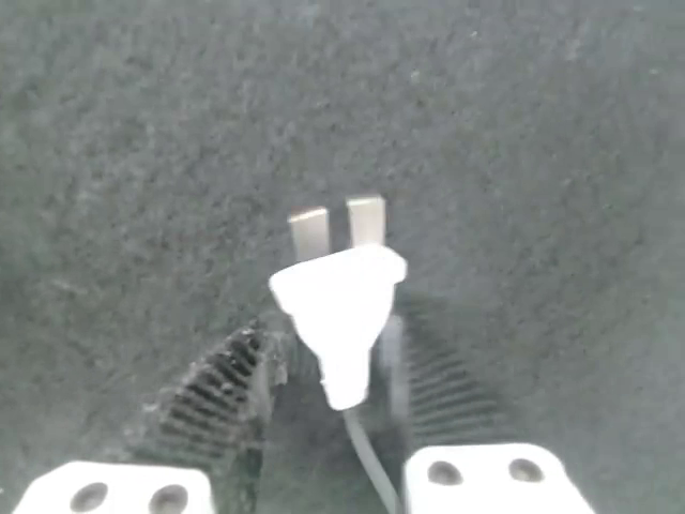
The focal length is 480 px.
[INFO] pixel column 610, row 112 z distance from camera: 4.2 in
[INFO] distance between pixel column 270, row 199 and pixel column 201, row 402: 1.7 in
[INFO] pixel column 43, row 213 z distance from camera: 3.7 in
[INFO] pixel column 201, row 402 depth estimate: 3.7 in
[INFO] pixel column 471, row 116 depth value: 4.0 in
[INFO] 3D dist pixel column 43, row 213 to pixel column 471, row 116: 3.5 in
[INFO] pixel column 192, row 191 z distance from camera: 3.8 in
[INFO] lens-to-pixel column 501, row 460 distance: 3.1 in
